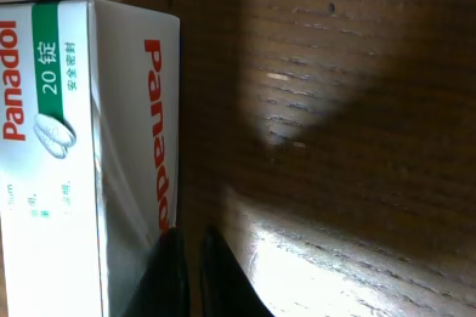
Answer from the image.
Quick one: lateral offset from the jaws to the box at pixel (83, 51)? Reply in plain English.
Roughly 1.7 cm left for the box at pixel (83, 51).
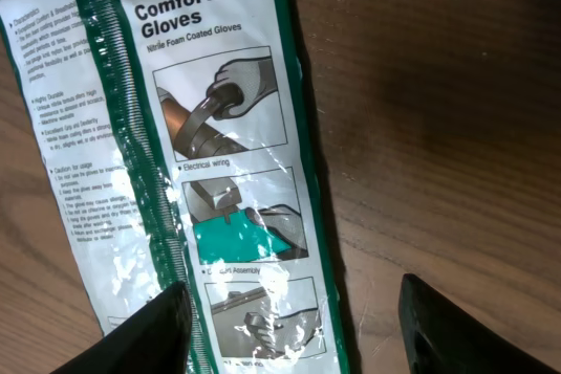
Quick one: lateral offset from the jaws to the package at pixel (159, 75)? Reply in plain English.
Roughly 5.3 cm left for the package at pixel (159, 75).
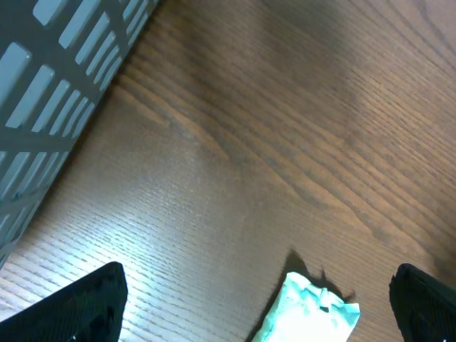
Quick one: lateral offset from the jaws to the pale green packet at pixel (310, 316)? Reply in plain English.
Roughly 4.7 cm right for the pale green packet at pixel (310, 316).
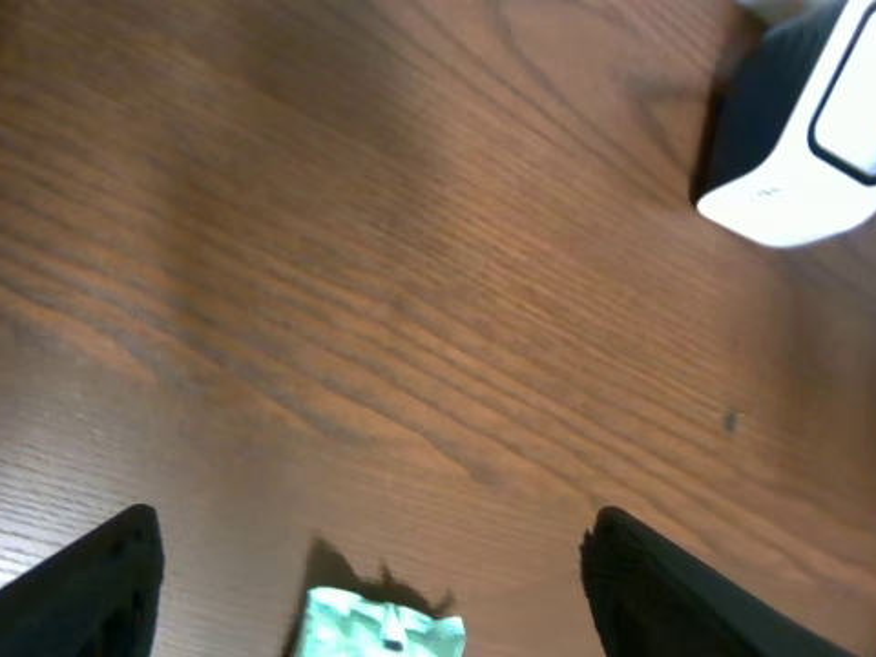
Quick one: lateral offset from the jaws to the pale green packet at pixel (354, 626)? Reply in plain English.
Roughly 0.6 cm left for the pale green packet at pixel (354, 626).
